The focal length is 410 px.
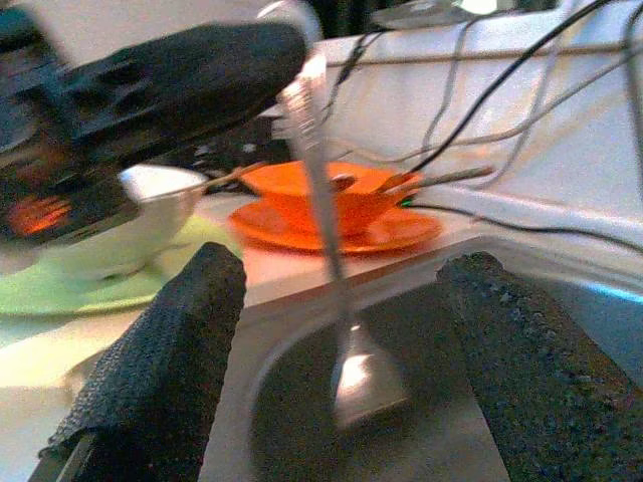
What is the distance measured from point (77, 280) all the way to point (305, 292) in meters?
0.155

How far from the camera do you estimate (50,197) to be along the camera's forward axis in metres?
0.105

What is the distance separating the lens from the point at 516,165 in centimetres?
47.5

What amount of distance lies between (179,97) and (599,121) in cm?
43.7

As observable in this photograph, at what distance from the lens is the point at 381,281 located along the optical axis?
331 mm

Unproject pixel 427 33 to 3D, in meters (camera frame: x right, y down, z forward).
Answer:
(0.141, -0.263, 0.525)

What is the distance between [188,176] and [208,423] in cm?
28.5

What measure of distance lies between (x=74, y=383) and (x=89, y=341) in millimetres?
35

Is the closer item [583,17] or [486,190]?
[583,17]

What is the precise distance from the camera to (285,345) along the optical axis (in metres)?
0.241

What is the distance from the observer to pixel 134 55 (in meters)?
0.116

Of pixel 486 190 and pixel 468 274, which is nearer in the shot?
pixel 468 274

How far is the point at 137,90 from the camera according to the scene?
11.5 centimetres

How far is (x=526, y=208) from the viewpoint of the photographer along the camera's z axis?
1.540ft

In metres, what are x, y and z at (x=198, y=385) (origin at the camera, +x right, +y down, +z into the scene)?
(-0.021, 0.026, 0.069)

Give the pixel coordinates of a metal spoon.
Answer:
(332,260)

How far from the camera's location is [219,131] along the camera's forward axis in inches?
5.19

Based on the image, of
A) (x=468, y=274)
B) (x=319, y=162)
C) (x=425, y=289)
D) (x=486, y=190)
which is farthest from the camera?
(x=486, y=190)
